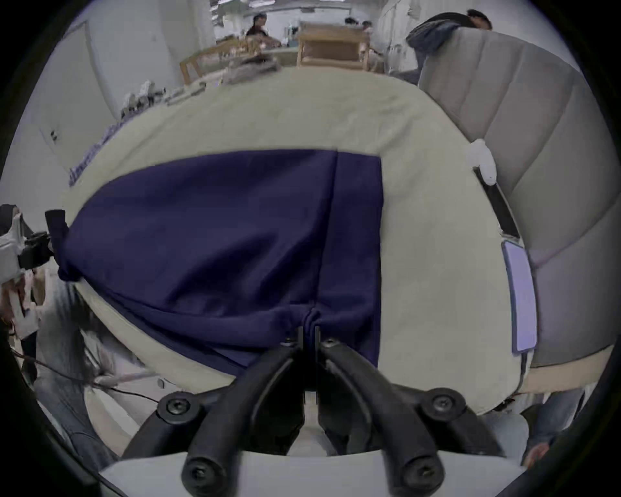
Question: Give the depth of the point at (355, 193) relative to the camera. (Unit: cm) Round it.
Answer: 17 cm or so.

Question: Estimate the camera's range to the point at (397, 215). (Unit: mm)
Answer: It's roughly 181 mm from the lens.

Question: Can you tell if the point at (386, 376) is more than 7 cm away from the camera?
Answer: Yes.

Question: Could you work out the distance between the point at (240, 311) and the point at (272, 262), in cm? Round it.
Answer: Just about 5 cm.

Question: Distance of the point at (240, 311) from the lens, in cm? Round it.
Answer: I'd say 13 cm.

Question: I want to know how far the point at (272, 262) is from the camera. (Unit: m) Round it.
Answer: Somewhere near 0.14 m.

